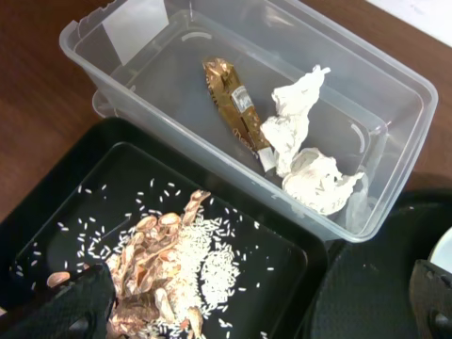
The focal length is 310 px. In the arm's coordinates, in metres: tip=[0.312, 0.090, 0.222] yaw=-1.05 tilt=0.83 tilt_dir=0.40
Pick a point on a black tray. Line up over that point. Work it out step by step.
Black tray: at (118, 158)
Going straight down, the gripper lands at: (231, 284)
Error right in the picture ≈ -0.130 m
Error up in the picture ≈ 0.127 m
Picture right, in the arm's axes = (cos(yaw), sin(yaw)) = (cos(-1.05), sin(-1.05)) = (0.498, -0.867)
Picture up, in the arm's axes = (-sin(yaw), cos(yaw)) = (0.867, 0.498)
Move = error right · picture right + error up · picture up = -0.130 · (0.498, -0.867) + 0.127 · (0.867, 0.498) = (0.045, 0.176) m
Target = tip + move = (0.312, 0.090) + (0.045, 0.176) = (0.357, 0.266) m
Length of the move = √(0.045² + 0.176²) = 0.182 m
Lined up already (within 0.02 m)? 0.182 ≥ 0.02, so no
